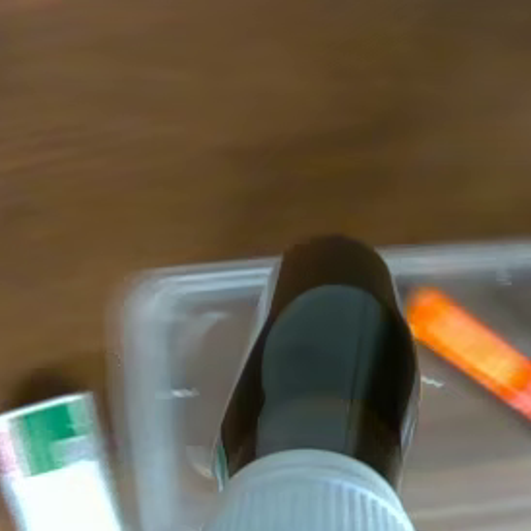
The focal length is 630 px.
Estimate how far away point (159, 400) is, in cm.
36.7
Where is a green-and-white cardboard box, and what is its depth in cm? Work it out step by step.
Pixel: (41, 440)
Edge pixels: (16, 527), (113, 495)
Apparent size = √((113 − 16)² + (527 − 495)²) = 102 px
Real size ≈ 5.2 cm
Distance = focal length × real size ÷ apparent size = 630 × 5.2 ÷ 102 = 32.1 cm
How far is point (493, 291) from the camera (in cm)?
38.8
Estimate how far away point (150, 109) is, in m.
0.365
